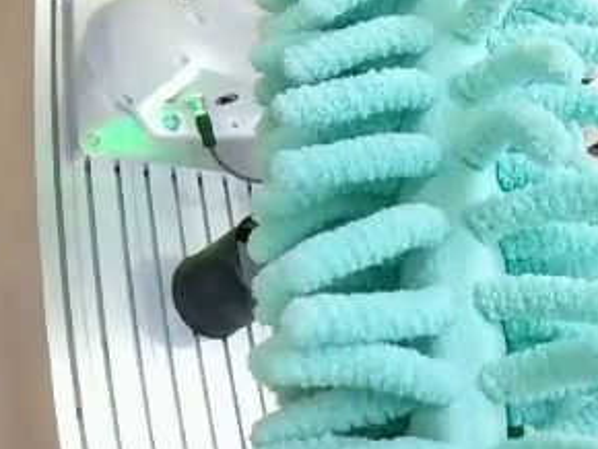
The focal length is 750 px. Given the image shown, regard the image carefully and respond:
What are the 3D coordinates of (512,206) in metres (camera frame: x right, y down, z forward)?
(0.031, -0.003, 0.104)

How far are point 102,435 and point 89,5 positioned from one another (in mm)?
384

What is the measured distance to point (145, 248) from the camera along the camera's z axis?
67.8 centimetres

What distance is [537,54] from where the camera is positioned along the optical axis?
104 mm

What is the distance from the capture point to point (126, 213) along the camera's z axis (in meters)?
0.677

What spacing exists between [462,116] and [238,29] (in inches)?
19.40

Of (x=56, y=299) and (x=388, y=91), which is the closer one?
(x=388, y=91)

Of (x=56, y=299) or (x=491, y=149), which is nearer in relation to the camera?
(x=491, y=149)

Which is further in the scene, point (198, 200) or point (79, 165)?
point (198, 200)

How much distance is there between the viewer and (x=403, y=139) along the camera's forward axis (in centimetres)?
10.7

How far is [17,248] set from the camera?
0.434m

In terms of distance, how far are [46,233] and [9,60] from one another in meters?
0.177

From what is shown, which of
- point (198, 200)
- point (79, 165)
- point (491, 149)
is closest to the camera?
point (491, 149)

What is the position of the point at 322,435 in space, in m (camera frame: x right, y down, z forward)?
(0.003, 0.030, 0.102)

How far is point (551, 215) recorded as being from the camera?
0.104 m

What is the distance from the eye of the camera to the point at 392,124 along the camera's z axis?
11.3cm

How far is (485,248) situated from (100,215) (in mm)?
587

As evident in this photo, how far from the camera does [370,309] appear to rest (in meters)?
0.099

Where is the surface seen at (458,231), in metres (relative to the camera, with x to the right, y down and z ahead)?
(0.023, 0.001, 0.106)

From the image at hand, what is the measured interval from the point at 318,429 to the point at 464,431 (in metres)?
0.021

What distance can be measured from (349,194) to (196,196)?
0.643 meters

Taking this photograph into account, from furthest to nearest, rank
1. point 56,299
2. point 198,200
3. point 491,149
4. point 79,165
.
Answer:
point 198,200
point 79,165
point 56,299
point 491,149

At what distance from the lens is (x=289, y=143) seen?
114 mm
